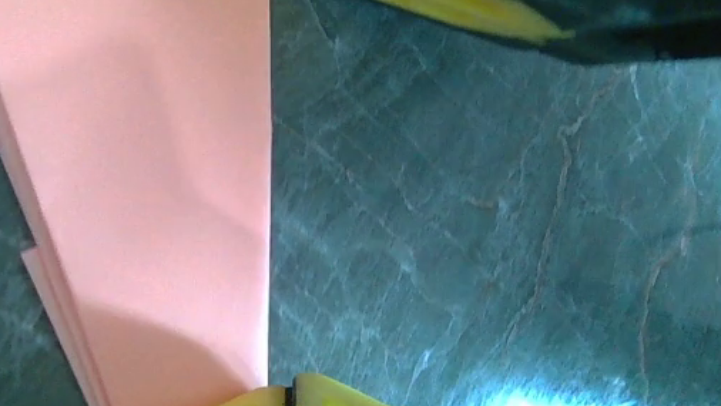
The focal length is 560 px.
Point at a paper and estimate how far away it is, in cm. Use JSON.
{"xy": [110, 32], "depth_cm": 8.1}
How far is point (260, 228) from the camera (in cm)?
9.6
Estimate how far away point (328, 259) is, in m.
0.10
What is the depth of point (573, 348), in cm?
15.3
